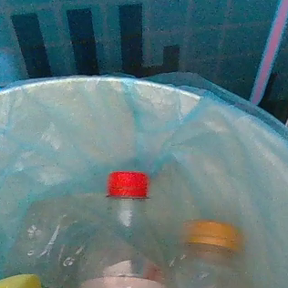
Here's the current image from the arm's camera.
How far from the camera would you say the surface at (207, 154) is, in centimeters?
23.2 centimetres
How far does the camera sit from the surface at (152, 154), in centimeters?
25.4 centimetres
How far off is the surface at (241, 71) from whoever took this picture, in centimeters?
38.6 centimetres
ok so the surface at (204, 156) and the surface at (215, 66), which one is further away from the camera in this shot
the surface at (215, 66)
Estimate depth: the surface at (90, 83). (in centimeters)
22.8 centimetres
